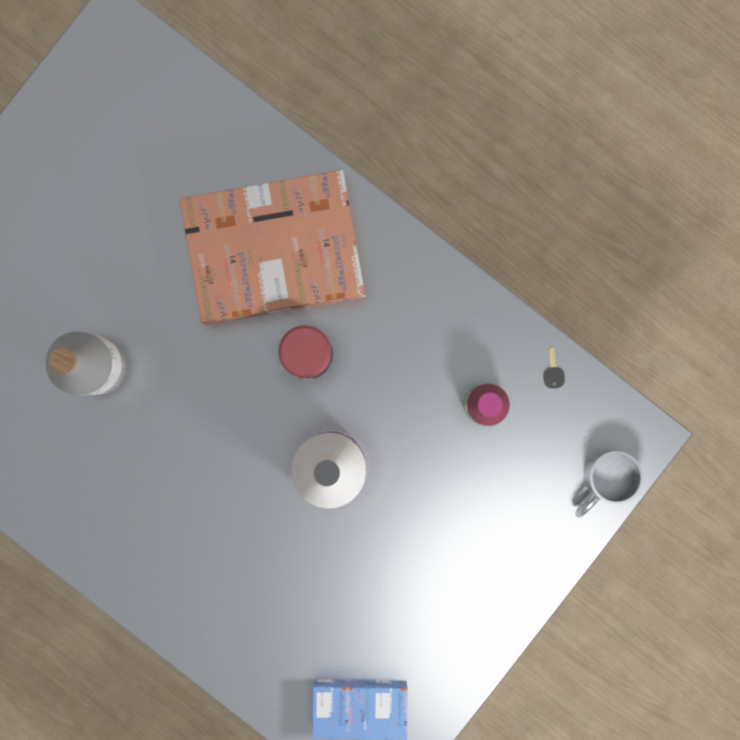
Range to the bottle @ (487, 404)? No need to be exact. roughly 2.4 m
Let me know the depth of the point at (347, 153). No need to be exact. roughly 3.3 m
distance from the bottle @ (487, 404) to the can @ (305, 352)? No need to be exact. roughly 0.2 m
